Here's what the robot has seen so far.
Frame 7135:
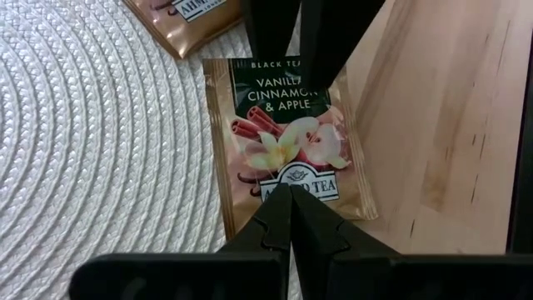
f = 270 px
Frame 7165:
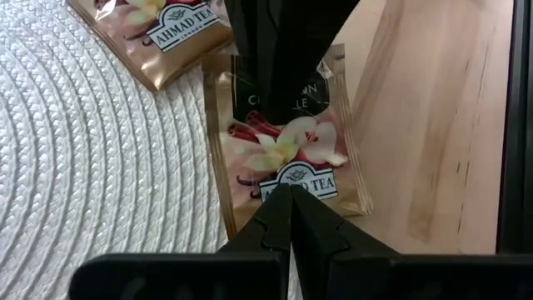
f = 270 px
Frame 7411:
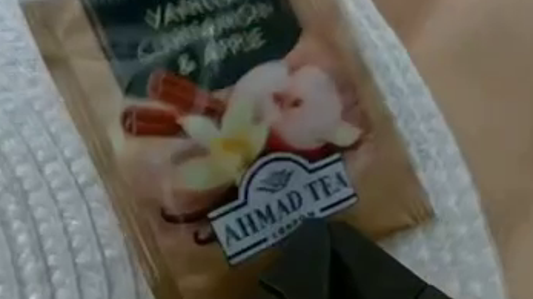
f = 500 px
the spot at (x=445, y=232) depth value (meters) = 0.112
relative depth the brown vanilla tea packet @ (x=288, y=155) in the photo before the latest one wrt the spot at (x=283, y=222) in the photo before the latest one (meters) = 0.030
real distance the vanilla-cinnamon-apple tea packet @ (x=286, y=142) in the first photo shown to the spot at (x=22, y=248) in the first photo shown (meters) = 0.092
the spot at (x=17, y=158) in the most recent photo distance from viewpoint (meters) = 0.110
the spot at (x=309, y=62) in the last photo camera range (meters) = 0.116
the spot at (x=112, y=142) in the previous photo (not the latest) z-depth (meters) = 0.093
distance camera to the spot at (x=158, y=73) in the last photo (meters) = 0.109
